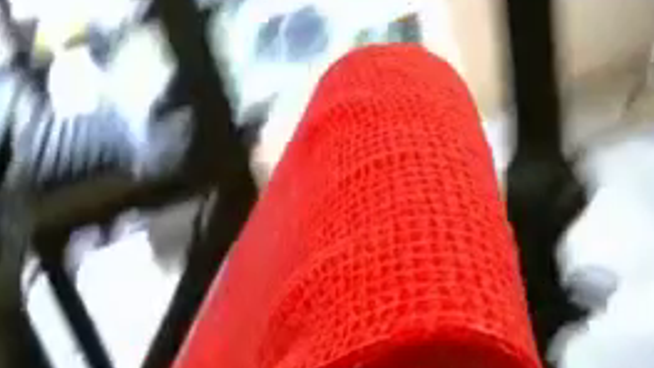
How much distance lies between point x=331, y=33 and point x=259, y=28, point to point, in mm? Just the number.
295
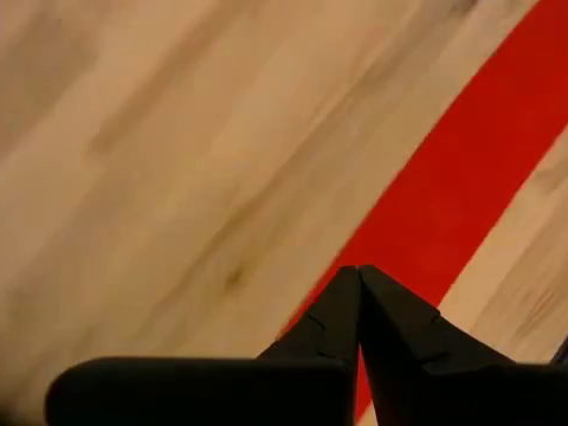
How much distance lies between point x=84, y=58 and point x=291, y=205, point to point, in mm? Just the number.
174
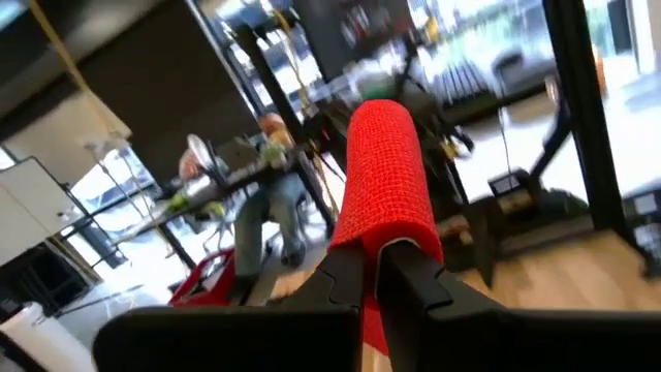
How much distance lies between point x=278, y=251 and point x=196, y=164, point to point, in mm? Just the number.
1125
